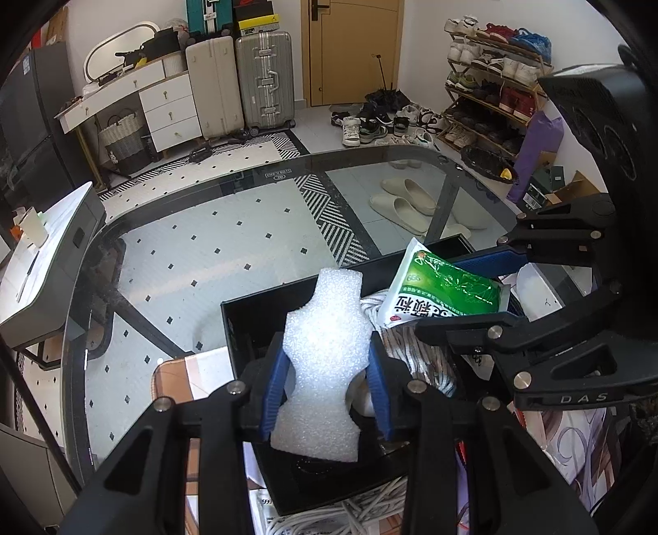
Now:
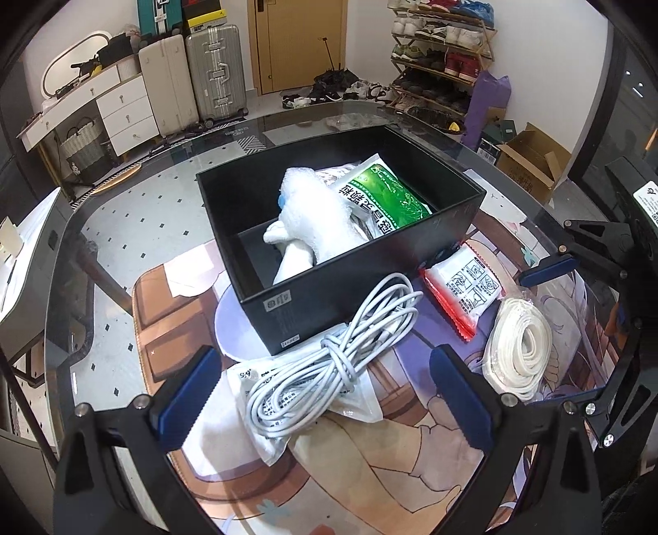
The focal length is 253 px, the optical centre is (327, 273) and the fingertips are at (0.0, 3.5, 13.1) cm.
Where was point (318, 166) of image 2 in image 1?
[365, 292]
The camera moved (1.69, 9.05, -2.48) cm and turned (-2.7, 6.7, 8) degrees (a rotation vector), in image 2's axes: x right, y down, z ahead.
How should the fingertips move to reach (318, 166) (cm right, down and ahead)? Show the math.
Match in image 1: (365, 292)
Lens distortion: small
Corrected for the turn = (365, 292) rotated by (2.7, -6.7, -8) degrees = (337, 277)
Shift in y = 277 - 166 = 111 px
Pixels from centre = 277 - 273 = 4 px
Depth = (focal length * move down - pixels from centre * move ahead) / shift = (253 * 9.05 - 4 * (-2.48)) / 111 = (2289.65 - (-9.92)) / 111 = 2299.57 / 111 = 20.7 cm
Right of the camera ≈ -0.8 cm
Down from the camera ≈ -9.3 cm
From the fingertips = (right, down, depth) - fingertips = (-0.8, -9.3, 20.7) - (0.0, 3.5, 13.1) = (-0.8, -12.8, 7.6) cm
Between the fingers? no
